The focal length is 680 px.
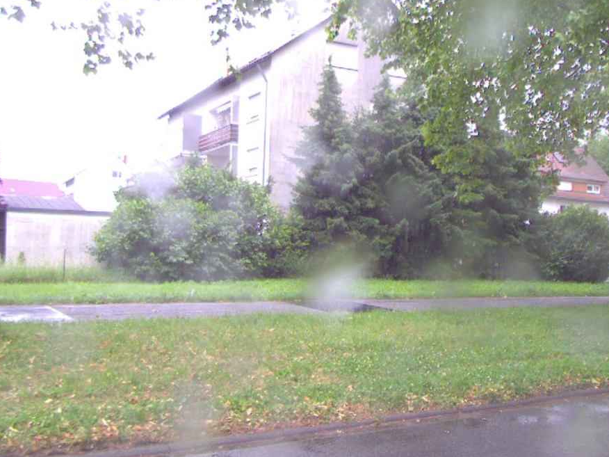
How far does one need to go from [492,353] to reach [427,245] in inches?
946

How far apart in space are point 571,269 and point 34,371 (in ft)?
107

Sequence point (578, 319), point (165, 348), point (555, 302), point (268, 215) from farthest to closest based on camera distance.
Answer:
point (268, 215) → point (555, 302) → point (578, 319) → point (165, 348)

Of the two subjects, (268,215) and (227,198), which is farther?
(268,215)

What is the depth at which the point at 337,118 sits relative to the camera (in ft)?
100

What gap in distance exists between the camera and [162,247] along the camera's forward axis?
2378 centimetres

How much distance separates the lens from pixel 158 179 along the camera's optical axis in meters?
26.3

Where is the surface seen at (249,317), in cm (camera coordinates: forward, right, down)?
(1076, -87, 135)

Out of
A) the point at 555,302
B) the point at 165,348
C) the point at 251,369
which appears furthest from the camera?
the point at 555,302

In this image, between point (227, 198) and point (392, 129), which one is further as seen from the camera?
point (392, 129)

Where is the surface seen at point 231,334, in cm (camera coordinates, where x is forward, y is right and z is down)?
(931, -100, 139)

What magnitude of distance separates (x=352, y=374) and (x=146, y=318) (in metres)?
4.16

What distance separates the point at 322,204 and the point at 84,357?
2335 cm

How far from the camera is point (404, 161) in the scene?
103 feet

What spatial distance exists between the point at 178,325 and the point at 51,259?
15.3 meters

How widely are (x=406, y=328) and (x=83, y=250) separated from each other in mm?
20313

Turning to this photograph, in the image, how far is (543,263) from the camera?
115 feet

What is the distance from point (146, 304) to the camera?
1241 cm

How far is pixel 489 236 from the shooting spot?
3269 cm

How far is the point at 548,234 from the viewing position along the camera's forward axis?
35.4 meters

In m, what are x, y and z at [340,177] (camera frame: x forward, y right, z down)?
(30.42, 1.62, -2.16)

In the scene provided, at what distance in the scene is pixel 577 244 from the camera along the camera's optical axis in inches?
1376
